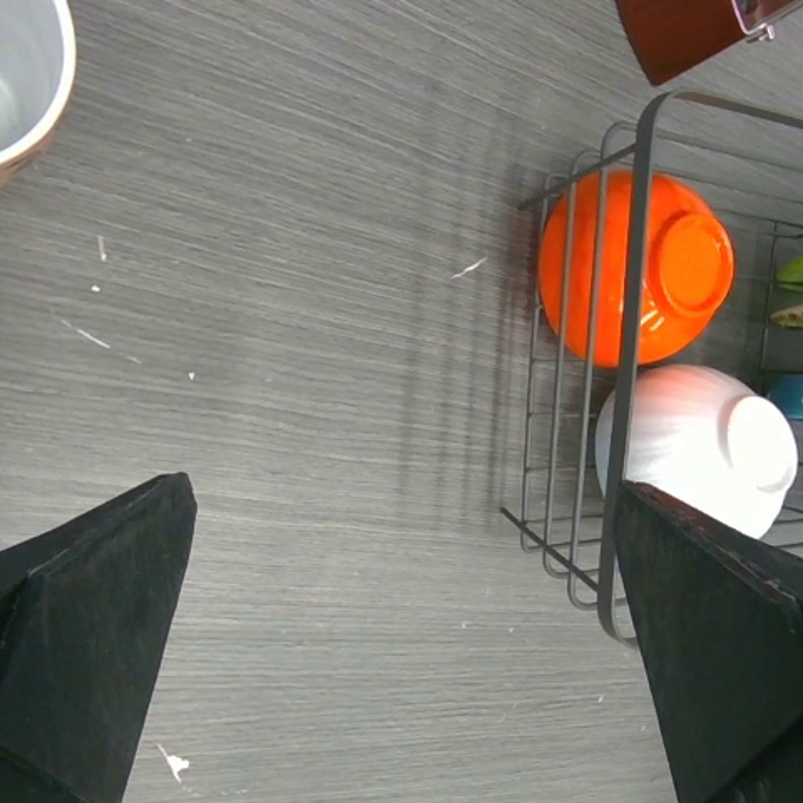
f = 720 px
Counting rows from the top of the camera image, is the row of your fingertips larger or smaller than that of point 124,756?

smaller

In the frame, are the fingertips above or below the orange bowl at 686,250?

below

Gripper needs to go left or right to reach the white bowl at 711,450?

right

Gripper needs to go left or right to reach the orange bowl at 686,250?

right

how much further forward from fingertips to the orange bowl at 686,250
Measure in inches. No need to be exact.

8 inches

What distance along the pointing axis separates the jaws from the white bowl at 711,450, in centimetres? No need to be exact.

14 centimetres

